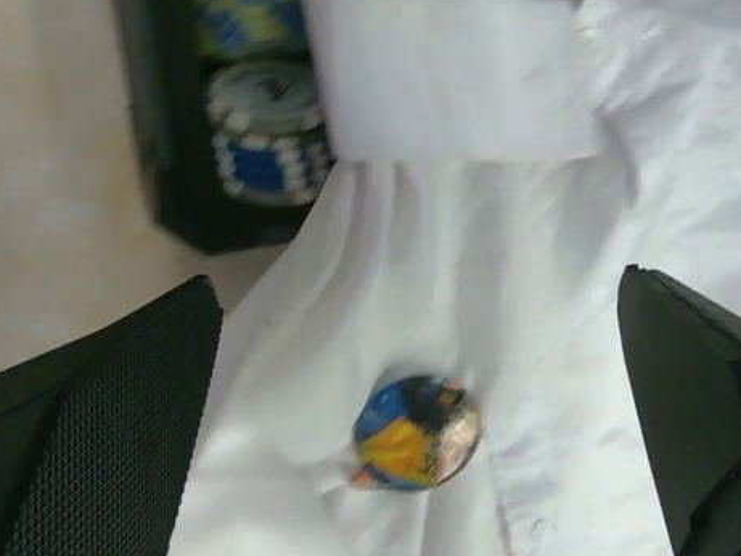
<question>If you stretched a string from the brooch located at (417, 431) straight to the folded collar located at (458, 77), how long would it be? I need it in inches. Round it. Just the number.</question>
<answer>5</answer>
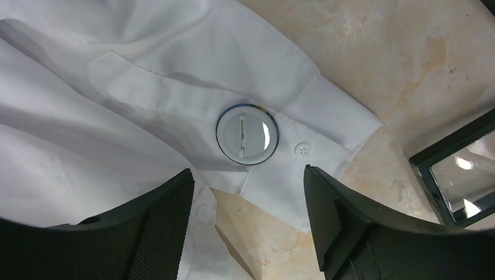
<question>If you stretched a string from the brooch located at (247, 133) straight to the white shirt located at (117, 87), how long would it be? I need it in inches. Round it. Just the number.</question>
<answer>3</answer>
